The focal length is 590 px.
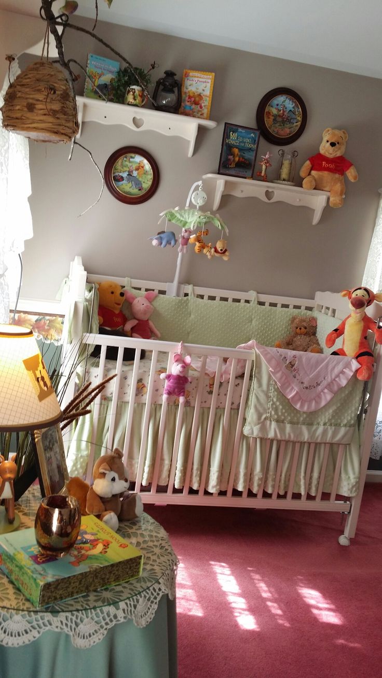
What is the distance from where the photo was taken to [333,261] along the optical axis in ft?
11.0

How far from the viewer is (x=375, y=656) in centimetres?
180

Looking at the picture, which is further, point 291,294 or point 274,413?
point 291,294

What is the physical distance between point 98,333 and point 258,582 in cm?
127

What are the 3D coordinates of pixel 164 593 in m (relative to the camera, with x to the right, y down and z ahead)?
(-0.05, 0.46, 1.07)

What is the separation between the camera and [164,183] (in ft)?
10.1

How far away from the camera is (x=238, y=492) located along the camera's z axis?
8.83ft

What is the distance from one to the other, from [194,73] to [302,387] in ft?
5.58

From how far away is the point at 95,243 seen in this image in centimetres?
306

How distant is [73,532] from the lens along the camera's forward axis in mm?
1019

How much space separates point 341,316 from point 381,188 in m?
0.85

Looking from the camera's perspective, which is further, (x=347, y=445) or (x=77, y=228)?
(x=77, y=228)

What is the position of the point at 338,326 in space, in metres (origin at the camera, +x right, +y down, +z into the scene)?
(0.67, -0.06, 2.68)

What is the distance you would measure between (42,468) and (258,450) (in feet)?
4.36

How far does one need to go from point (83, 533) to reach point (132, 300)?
195 cm

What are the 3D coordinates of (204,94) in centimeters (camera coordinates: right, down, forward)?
(7, -124, 298)

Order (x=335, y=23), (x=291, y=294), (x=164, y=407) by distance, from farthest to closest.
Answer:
(x=291, y=294)
(x=335, y=23)
(x=164, y=407)

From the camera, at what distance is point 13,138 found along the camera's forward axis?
2254 mm

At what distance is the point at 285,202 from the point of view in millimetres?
3227

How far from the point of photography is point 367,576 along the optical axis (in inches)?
89.3

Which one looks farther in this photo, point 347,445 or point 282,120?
point 282,120

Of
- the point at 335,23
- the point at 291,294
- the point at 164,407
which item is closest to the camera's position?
the point at 164,407

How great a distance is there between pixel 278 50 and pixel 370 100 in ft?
1.93
